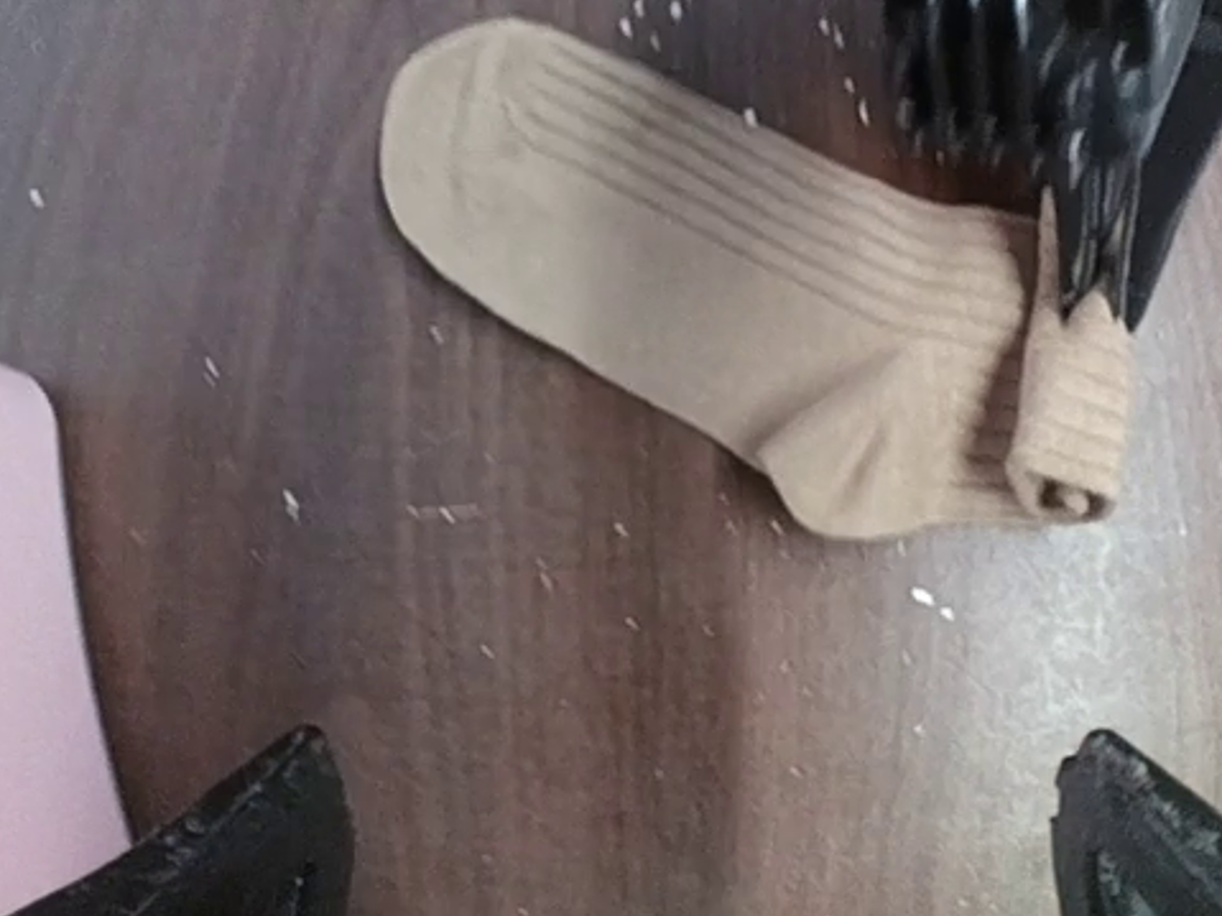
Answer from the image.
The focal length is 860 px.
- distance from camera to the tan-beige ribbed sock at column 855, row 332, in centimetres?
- approximately 20.1 cm
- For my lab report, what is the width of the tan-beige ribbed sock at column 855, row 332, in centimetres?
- approximately 7.6 cm
